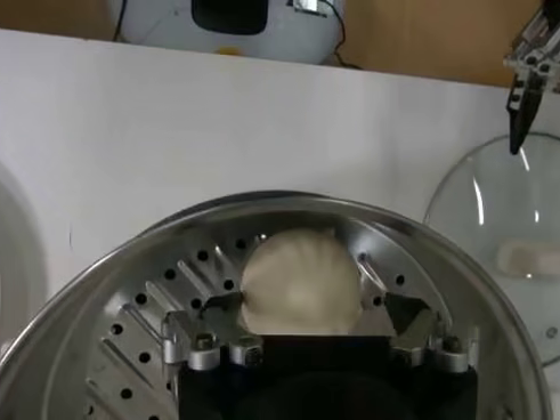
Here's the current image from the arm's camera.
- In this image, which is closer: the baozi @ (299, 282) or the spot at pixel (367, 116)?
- The baozi @ (299, 282)
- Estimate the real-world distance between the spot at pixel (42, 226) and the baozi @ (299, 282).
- 0.27 m
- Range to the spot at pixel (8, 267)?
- 0.36 m
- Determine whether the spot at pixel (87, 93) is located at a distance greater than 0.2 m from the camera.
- Yes
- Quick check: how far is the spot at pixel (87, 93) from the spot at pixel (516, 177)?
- 0.47 m
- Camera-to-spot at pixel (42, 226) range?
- 0.36 m
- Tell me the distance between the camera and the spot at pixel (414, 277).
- 0.26 m
